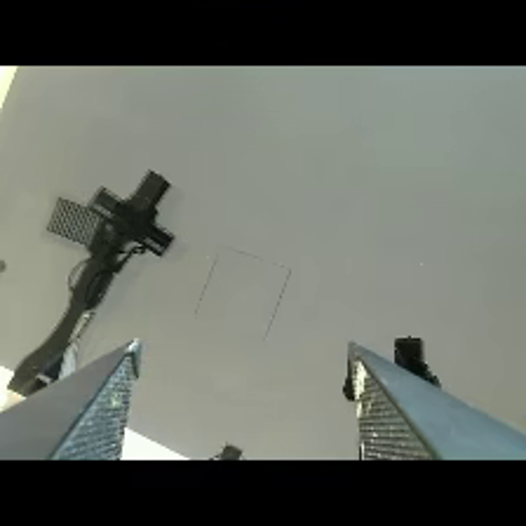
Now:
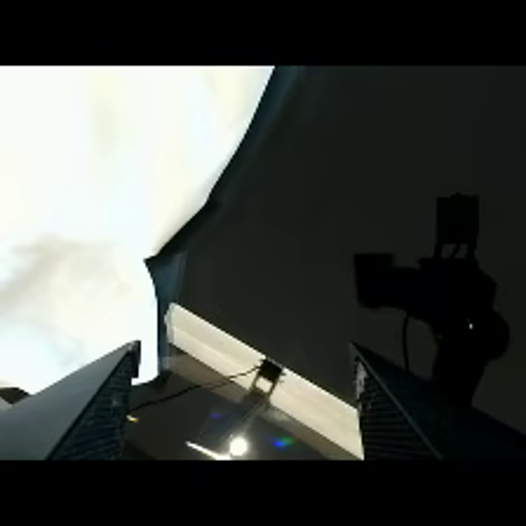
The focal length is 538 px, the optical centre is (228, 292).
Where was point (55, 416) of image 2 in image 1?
on the gripper
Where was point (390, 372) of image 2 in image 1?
on the gripper
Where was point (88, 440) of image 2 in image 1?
on the gripper
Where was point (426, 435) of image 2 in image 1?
on the gripper
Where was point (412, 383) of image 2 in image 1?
on the gripper
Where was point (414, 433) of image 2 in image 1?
on the gripper
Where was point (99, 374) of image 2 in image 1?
on the gripper
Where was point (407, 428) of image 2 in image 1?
on the gripper
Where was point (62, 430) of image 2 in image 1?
on the gripper
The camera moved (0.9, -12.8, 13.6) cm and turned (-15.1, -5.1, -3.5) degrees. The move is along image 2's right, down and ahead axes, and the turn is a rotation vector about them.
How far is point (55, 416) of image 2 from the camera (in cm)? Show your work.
Same point in image 1: it moves with the camera, so can't triangulate
Estimated depth ≈ 11.3 cm
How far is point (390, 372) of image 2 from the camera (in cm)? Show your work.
Same point in image 1: it moves with the camera, so can't triangulate
Estimated depth ≈ 14.4 cm
